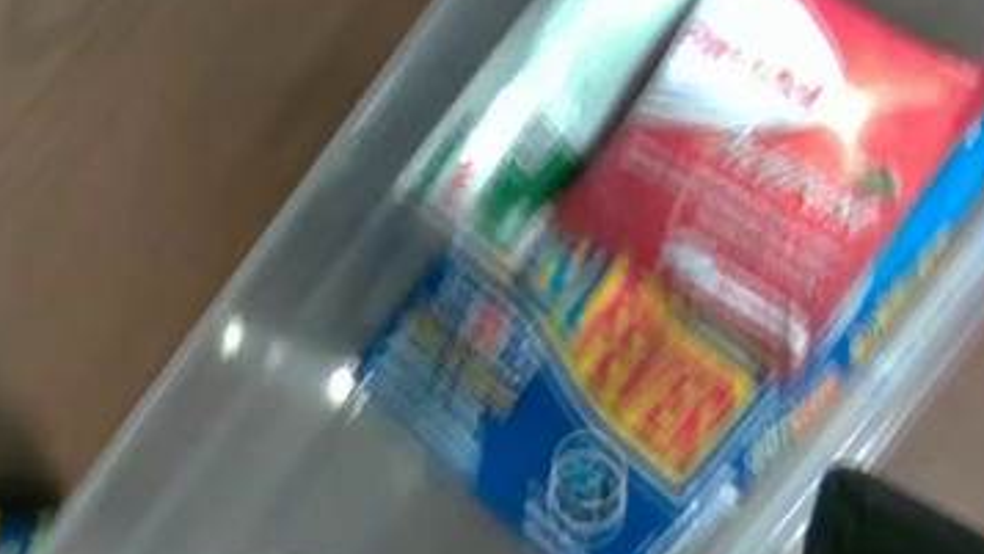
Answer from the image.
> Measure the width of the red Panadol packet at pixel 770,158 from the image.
about 0.065m
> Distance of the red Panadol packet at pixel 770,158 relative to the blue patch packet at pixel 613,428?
about 0.084m
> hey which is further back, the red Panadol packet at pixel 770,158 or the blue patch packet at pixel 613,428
the blue patch packet
